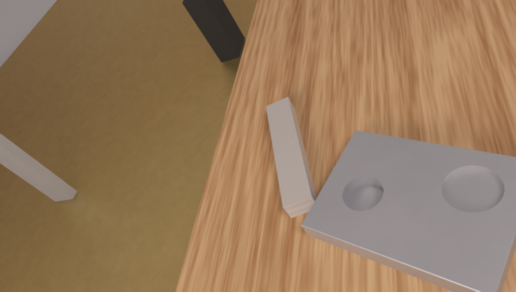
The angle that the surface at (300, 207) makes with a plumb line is 0°.
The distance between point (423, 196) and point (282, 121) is 172 mm.
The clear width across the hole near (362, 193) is 34 mm.
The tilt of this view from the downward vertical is 49°.
